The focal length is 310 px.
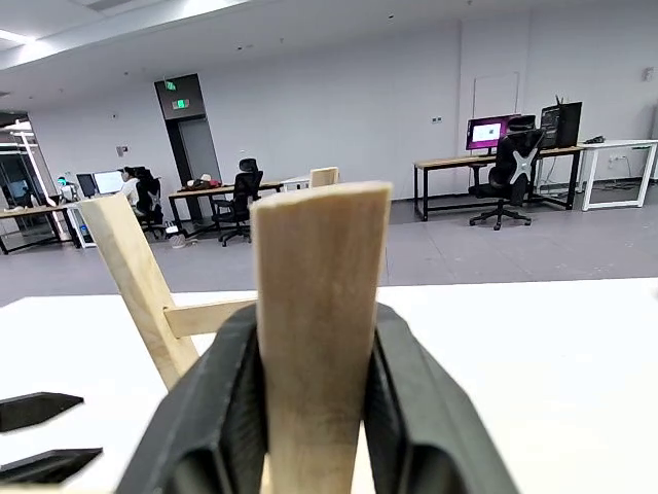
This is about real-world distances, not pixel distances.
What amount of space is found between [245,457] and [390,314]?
44 mm

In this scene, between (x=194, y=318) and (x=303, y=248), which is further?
(x=194, y=318)

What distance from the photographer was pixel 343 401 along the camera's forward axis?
0.072 metres

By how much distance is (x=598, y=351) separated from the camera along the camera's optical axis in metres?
0.314

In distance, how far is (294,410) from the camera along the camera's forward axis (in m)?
0.073

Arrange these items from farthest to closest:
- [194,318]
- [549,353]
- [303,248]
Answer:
[549,353] > [194,318] > [303,248]

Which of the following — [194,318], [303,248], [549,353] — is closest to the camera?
[303,248]

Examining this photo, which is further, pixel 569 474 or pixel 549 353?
pixel 549 353

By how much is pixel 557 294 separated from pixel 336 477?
450 mm

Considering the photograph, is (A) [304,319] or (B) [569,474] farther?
(B) [569,474]

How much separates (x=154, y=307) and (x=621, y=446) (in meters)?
0.338

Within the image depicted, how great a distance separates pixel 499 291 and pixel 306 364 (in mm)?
443

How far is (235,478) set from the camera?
5.9cm

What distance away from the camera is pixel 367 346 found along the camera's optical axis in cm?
6.7

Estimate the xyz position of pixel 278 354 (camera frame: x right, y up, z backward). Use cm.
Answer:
(-1.0, -1.7, -6.8)

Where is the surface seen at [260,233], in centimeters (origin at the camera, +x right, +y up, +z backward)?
(-1.2, 0.8, -6.0)

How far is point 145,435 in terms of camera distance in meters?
0.055

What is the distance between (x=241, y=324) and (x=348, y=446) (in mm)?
40

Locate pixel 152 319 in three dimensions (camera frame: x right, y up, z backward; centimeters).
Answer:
(-9.5, -2.5, -17.4)

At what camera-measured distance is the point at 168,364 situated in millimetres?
184

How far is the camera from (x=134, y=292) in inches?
6.52

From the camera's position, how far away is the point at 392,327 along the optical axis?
7.2cm
